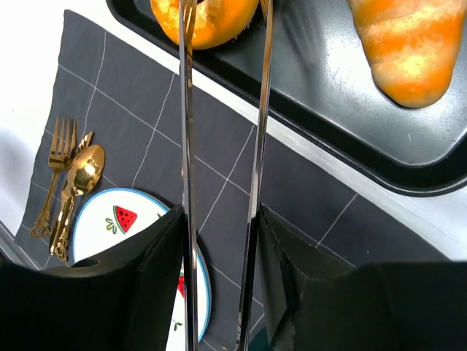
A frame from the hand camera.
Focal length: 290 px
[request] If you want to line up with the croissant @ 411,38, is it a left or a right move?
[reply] Right, no doubt.
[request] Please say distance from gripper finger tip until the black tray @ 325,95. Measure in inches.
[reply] I'd put it at 5 in.
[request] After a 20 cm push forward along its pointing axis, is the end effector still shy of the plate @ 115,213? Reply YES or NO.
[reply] NO
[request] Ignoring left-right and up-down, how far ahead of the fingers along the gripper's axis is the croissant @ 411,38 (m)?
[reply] Approximately 0.08 m.
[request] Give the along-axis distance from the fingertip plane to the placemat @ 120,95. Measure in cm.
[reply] Something like 18 cm.
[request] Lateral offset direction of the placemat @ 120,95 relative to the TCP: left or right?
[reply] I'd say left.
